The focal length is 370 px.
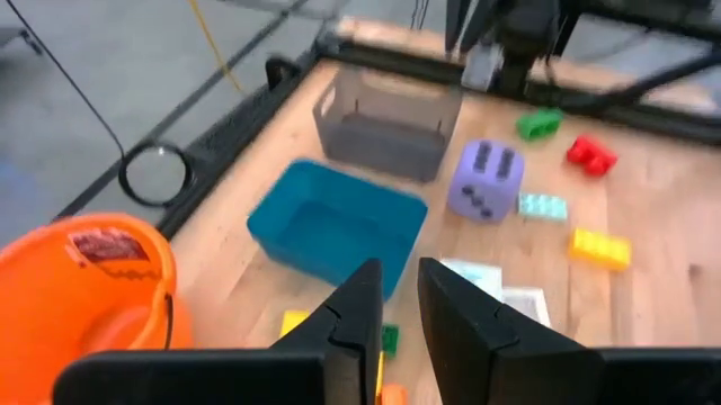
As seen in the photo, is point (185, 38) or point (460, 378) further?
point (185, 38)

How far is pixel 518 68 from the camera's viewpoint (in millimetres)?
617

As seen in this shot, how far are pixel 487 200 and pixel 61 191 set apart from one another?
190.1cm

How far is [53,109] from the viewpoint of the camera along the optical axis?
1.947m

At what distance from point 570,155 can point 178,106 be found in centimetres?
197.9

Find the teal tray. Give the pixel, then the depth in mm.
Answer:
(332, 230), 483 mm

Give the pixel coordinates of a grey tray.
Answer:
[388,124]

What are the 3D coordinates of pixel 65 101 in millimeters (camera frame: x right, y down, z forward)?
(-1641, -576, 1987)

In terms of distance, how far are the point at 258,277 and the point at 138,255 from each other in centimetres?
13.2

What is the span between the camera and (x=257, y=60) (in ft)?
7.315

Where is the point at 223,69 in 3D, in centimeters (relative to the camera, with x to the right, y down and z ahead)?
(-83.2, -81.6, 215.8)

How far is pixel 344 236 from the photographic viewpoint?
1.565ft

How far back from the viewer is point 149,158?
1661 millimetres

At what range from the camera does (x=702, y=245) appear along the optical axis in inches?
18.61

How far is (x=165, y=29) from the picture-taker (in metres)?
2.445

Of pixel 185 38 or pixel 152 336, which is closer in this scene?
pixel 152 336

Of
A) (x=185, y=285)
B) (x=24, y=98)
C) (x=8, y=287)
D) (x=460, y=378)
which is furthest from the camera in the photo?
(x=24, y=98)

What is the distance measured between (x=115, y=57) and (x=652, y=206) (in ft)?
9.072

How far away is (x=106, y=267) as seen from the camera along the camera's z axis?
0.360m
